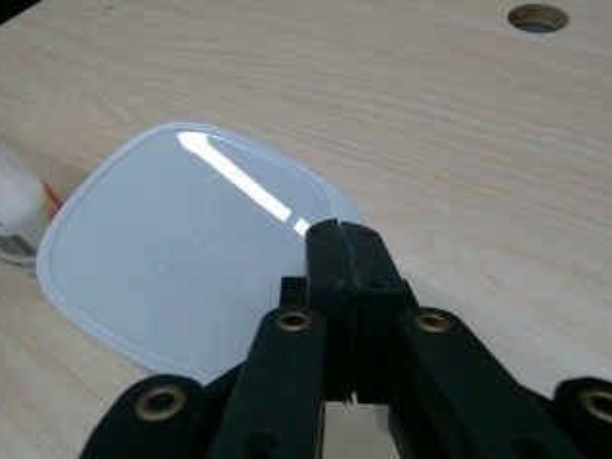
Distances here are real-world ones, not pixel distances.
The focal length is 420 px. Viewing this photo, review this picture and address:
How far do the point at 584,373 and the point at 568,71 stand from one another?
0.783 feet

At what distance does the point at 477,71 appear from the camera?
1.096ft

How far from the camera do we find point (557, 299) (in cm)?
22.1

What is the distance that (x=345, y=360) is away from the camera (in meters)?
0.082

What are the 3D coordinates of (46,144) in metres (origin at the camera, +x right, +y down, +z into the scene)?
(-0.221, -0.073, 0.350)

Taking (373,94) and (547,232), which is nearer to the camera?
(547,232)

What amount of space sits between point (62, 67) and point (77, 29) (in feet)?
0.245

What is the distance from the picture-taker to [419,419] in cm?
6.9

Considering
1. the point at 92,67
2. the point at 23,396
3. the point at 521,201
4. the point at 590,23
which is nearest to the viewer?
the point at 23,396

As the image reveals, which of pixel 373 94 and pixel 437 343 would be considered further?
pixel 373 94

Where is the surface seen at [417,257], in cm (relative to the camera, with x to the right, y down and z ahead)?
(6.6, 1.6, 24.5)

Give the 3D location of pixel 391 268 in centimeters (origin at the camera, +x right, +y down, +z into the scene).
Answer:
(1.7, 0.8, 8.5)

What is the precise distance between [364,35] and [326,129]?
0.128 meters

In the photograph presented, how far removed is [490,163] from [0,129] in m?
0.414

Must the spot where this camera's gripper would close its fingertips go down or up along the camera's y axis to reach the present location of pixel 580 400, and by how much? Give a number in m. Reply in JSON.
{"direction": "down", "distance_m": 0.017}

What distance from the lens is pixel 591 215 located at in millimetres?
247

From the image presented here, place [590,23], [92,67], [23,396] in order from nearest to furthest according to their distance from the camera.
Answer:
1. [23,396]
2. [590,23]
3. [92,67]

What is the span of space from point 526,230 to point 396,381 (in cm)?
20.7

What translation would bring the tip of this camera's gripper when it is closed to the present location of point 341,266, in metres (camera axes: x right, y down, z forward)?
(-0.001, 0.001, -0.025)

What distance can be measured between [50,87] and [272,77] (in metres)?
0.223

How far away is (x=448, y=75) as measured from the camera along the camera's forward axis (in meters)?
0.337

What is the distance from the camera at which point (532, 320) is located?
21.6 cm

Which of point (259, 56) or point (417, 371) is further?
point (259, 56)

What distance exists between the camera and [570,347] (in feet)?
0.677

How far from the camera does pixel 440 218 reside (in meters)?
0.259

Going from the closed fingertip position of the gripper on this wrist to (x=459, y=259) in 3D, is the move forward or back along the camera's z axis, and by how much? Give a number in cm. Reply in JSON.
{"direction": "forward", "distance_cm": 12.9}

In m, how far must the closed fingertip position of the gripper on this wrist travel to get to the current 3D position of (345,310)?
0.034
